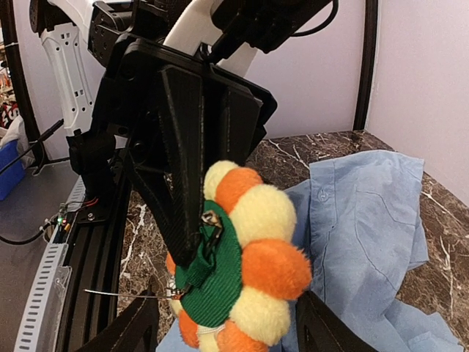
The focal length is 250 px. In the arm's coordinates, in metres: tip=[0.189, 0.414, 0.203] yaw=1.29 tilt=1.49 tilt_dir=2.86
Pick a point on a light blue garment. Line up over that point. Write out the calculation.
Light blue garment: at (359, 229)
Spot straight below the gripper: (228, 303)
Offset right in the picture ≈ 0.114 m
Offset up in the picture ≈ 0.091 m
Picture right, in the arm's axes = (cos(yaw), sin(yaw)) = (cos(1.29), sin(1.29)) = (0.277, 0.961)
Picture up, in the arm's axes = (-sin(yaw), cos(yaw)) = (-0.961, 0.277)
Move = offset right × picture right + offset up × picture up = 0.114 × (0.277, 0.961) + 0.091 × (-0.961, 0.277) = (-0.056, 0.135) m
Goal = tip + move = (0.189, 0.414) + (-0.056, 0.135) = (0.133, 0.549) m
Length of the move = √((-0.056)² + 0.135²) = 0.146 m
Lined up before the move (within 0.02 m)? 0.146 ≥ 0.02, so no
